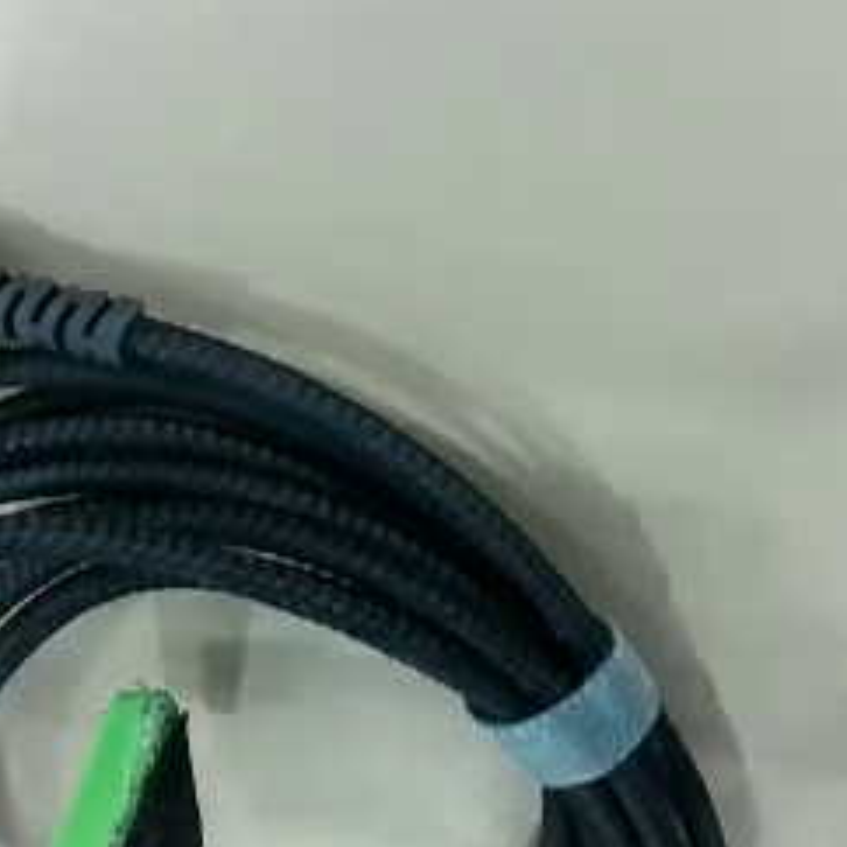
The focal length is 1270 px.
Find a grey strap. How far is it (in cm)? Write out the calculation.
Location: (589, 729)
Edges: (526, 772), (648, 672)
Apparent span = √((648 − 526)² + (772 − 672)²) = 158 px
Physical span ≈ 1.7 cm
Depth = focal length × physical span ÷ apparent span = 1270 × 1.7 ÷ 158 = 13.7 cm
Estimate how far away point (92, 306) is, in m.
0.128
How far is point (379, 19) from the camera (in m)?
0.123
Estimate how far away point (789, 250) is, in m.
0.128
